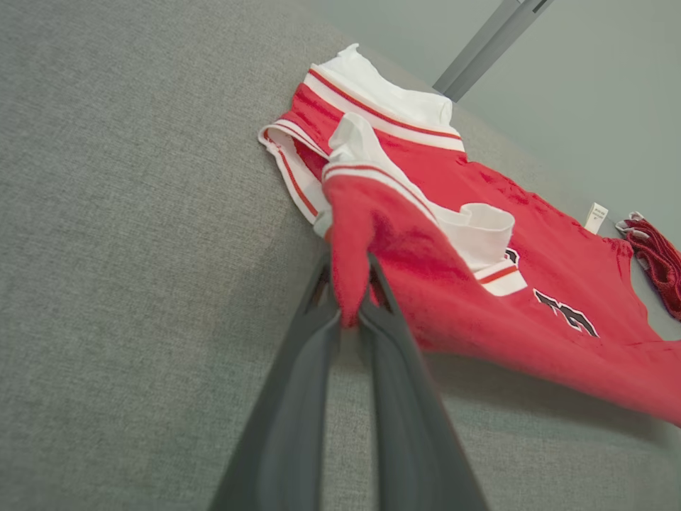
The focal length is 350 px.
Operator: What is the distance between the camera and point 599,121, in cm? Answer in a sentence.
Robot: From the lens, point 599,121 is about 76.3 centimeters away.
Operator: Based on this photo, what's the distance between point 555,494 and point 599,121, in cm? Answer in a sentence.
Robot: In the real scene, point 555,494 and point 599,121 are separated by 83.8 centimeters, point to point.
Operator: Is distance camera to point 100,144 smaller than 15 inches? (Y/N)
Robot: Y
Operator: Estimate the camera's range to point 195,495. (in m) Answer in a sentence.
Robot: Point 195,495 is at a depth of 0.130 meters.
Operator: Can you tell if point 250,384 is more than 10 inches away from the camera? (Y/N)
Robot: N
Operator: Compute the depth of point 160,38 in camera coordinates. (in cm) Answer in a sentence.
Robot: The distance between the lens and point 160,38 is 21.2 centimeters.
